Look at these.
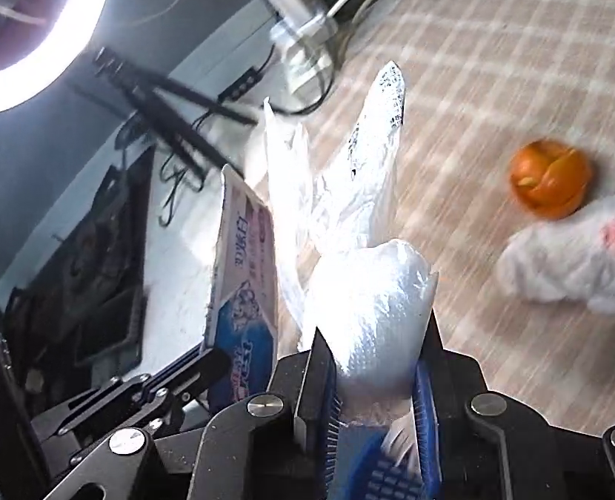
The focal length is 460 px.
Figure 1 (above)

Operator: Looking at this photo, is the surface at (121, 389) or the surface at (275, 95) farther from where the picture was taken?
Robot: surface at (275, 95)
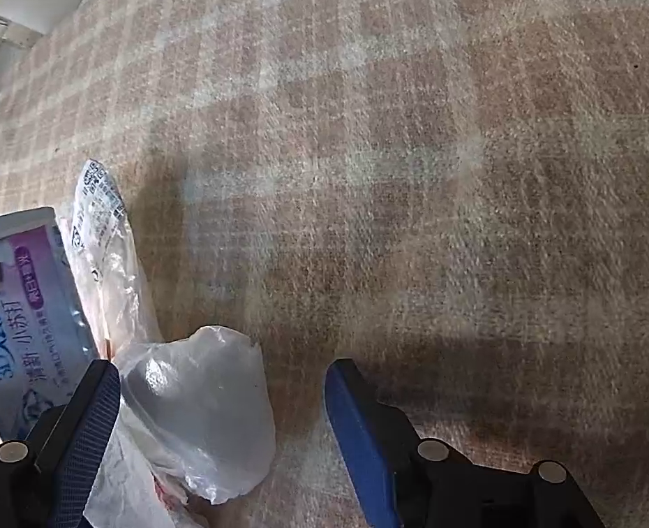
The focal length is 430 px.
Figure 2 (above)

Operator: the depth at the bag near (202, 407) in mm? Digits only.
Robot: 111
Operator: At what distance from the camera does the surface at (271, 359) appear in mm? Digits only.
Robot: 148
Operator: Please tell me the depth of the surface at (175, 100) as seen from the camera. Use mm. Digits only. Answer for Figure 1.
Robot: 768
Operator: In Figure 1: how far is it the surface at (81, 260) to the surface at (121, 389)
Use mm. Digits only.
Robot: 476
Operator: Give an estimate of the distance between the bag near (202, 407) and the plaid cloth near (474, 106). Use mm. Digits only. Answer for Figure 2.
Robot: 121
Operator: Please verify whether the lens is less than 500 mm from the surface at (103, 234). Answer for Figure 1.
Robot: no
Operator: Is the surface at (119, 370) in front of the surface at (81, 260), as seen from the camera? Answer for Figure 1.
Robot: yes
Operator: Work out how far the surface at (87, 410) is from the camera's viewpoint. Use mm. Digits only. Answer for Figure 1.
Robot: 246
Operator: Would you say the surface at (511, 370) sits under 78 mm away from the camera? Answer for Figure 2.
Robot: no
